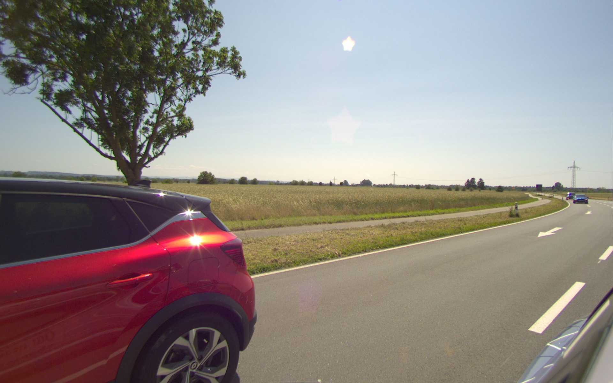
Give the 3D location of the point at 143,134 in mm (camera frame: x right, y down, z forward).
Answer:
(-6400, -2049, 12763)

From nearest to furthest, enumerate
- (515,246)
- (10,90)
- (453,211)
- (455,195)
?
1. (515,246)
2. (10,90)
3. (453,211)
4. (455,195)

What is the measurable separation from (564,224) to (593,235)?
489cm

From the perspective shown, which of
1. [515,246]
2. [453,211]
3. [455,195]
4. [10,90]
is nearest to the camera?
[515,246]

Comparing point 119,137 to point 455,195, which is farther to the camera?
point 455,195

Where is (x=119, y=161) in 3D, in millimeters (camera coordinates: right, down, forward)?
(-6835, -949, 11834)

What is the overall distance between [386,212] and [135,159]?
1642 cm

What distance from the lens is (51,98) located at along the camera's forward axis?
455 inches

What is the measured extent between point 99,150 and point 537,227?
18.6m

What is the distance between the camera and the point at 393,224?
48.6 feet

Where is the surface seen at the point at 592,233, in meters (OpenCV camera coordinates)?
(11.09, 1.67, 12.12)

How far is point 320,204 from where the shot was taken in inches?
809

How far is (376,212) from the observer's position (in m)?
22.0

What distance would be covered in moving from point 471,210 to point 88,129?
1144 inches

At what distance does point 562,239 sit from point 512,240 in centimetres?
192

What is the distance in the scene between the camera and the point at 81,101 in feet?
36.7

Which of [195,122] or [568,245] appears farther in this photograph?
[195,122]

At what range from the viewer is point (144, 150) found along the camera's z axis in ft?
40.6

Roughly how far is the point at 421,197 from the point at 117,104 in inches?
918

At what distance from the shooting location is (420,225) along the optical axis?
14.8m

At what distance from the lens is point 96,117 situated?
447 inches

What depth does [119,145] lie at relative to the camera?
11788 mm

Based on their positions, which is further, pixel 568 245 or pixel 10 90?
pixel 10 90
